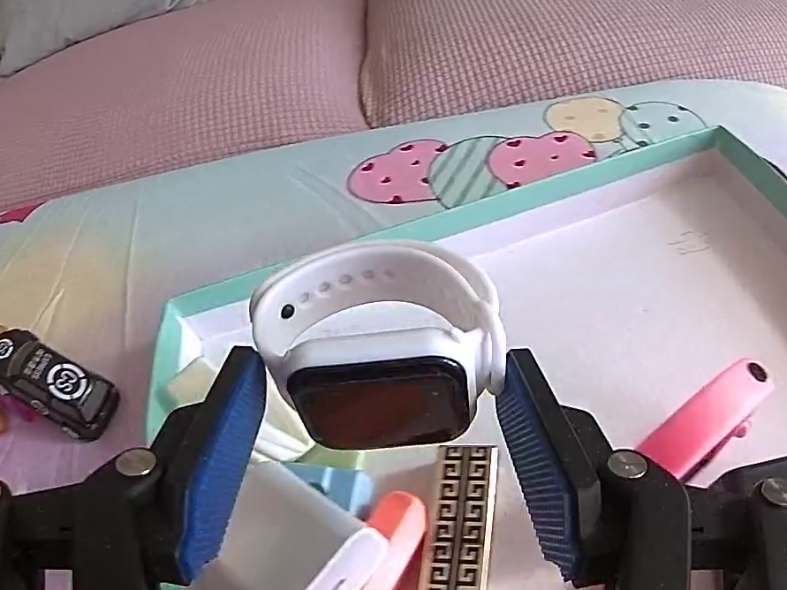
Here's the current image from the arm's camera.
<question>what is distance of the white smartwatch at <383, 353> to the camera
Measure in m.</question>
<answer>approximately 0.102 m</answer>
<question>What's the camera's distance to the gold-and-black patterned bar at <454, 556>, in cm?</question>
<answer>approximately 14.2 cm</answer>
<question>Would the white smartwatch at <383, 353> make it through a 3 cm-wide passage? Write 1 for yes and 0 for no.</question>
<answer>0</answer>
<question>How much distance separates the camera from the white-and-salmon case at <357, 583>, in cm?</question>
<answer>approximately 12.9 cm</answer>
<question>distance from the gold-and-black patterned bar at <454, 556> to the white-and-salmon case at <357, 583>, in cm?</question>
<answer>approximately 3.2 cm</answer>
